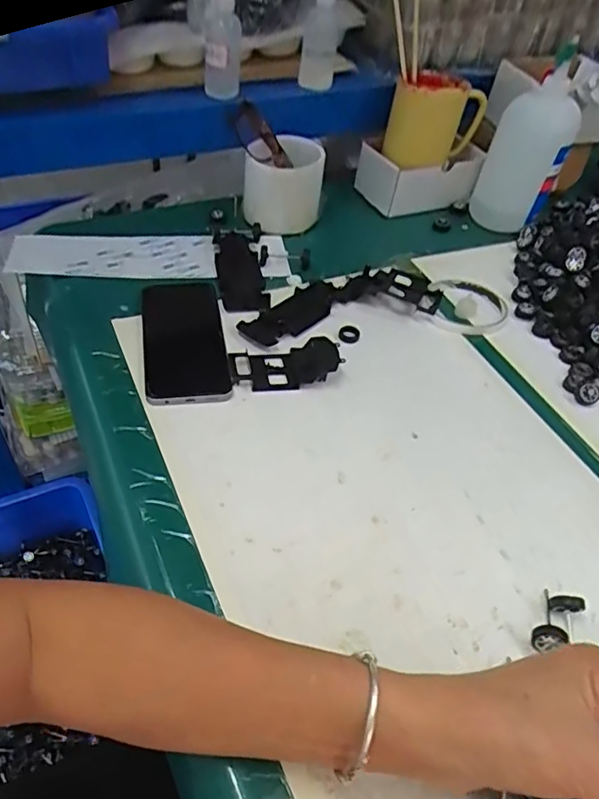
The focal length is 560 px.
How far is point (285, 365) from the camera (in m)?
0.494
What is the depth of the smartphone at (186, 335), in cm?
52.6
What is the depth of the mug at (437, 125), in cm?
66.3
